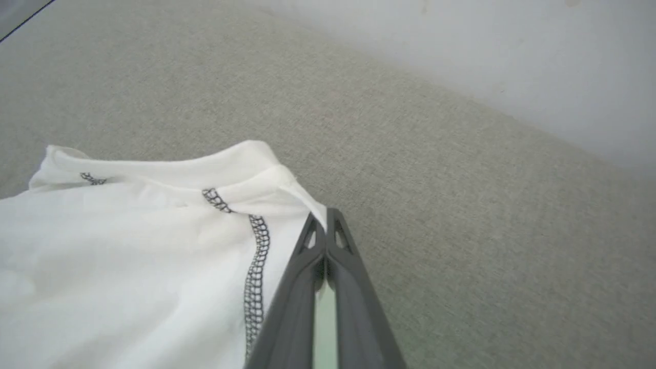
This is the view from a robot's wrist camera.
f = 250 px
real distance point (53,49) to point (289,104): 0.311 metres
camera proximity point (53,49) vs point (289,104): Point (289,104)
depth order point (392,85) vs point (394,137) - farther: Point (392,85)
depth at point (146,100): 0.231 metres
depth to point (558,91): 0.259 metres
point (425,335) camera range: 0.146 metres
